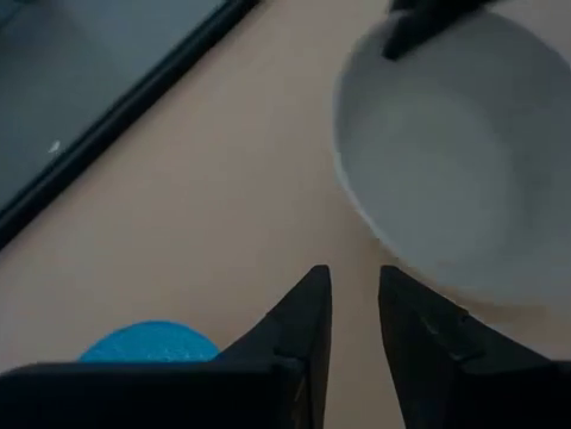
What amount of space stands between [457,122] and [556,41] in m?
0.155

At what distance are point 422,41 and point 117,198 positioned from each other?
291 millimetres

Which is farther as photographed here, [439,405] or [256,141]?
[256,141]

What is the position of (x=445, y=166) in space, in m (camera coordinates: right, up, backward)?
(0.111, 0.033, -0.257)

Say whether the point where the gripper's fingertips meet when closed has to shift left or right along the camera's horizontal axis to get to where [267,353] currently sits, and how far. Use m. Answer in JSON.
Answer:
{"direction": "left", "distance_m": 0.024}

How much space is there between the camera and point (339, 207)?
0.303 m

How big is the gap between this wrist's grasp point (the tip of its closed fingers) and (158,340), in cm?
17.3

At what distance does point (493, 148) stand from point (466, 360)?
0.788 feet

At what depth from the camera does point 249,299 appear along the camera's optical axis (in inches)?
11.55

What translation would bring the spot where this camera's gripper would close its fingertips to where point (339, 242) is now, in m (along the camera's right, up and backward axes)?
(0.020, -0.001, -0.183)

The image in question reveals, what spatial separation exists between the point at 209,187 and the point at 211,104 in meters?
0.094

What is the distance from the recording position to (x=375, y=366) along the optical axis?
0.816 ft

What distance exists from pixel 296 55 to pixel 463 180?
8.62 inches

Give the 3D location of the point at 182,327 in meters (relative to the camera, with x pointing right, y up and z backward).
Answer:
(-0.061, -0.067, -0.237)

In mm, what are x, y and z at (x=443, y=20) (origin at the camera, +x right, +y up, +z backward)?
(89, 110, -210)

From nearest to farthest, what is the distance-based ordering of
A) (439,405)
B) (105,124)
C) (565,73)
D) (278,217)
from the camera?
(439,405), (565,73), (278,217), (105,124)

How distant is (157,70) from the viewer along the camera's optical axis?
1.363 feet

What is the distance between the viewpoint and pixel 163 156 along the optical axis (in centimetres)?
37.5

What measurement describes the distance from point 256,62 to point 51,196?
23.6 cm

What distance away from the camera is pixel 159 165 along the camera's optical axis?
0.372 m

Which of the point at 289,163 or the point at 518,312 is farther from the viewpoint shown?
the point at 289,163

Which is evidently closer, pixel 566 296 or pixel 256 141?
pixel 566 296

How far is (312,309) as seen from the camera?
7.7 cm

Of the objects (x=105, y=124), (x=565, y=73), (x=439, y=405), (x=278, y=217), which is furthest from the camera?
(x=105, y=124)

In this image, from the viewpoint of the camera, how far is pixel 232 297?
0.298 m

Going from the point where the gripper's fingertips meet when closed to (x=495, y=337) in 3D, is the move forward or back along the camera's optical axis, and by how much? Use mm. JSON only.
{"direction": "back", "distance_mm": 46}

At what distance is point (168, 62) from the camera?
1.363 feet
